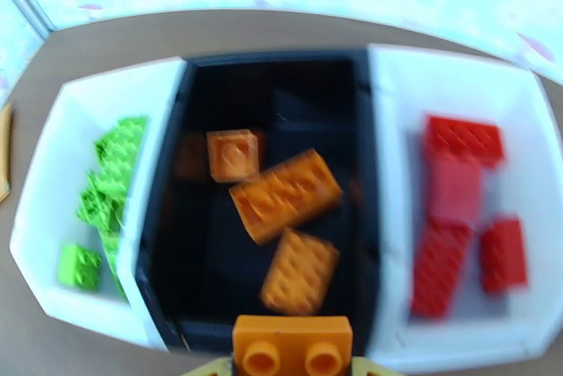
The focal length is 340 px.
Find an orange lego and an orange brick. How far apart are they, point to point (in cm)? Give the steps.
Orange lego: pixel (298, 188), depth: about 21.1 cm
Orange brick: pixel (234, 150), depth: about 22.1 cm
Offset across the image: about 5.1 cm
Depth offset = 22.1 - 21.1 = 1.0 cm
Straight-line distance = sqrt(offset across the image^2 + depth offset^2) = sqrt(5.1^2 + 1.0^2) = 5.2 cm
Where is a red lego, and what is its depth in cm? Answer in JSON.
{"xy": [503, 257], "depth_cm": 17.4}
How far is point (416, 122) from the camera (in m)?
0.229
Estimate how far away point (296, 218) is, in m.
0.213
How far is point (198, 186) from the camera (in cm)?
20.4
